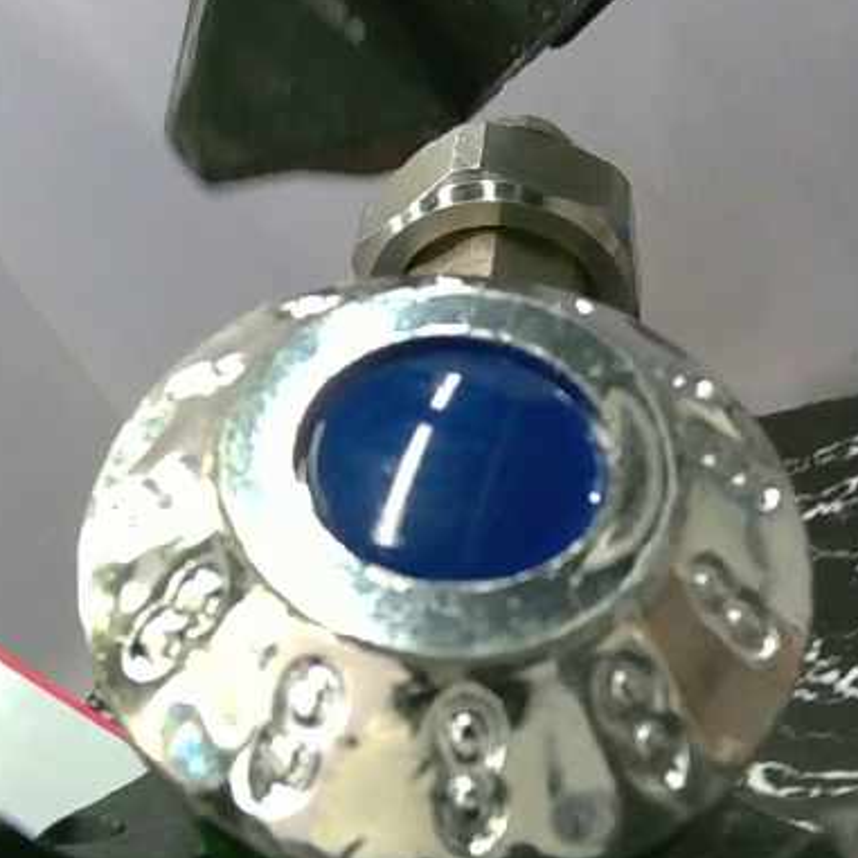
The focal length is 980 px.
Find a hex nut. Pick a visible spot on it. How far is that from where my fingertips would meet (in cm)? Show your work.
Where the fingertips would meet: pixel (437, 652), depth ≈ 14.9 cm
Hex nut: pixel (501, 176), depth ≈ 12.6 cm
Ahead = object depth - fingertip depth = 12.6 - 14.9 = -2.3 cm
Right of the fingertips ≈ 0.9 cm
Down from the fingertips ≈ -6.4 cm
Total distance = sqrt(ahead^2 + right^2 + down^2) = sqrt((-2.3)^2 + 0.9^2 + (-6.4)^2) = 6.9 cm
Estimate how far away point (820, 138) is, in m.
0.656
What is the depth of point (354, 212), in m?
0.777
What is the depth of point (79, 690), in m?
0.914
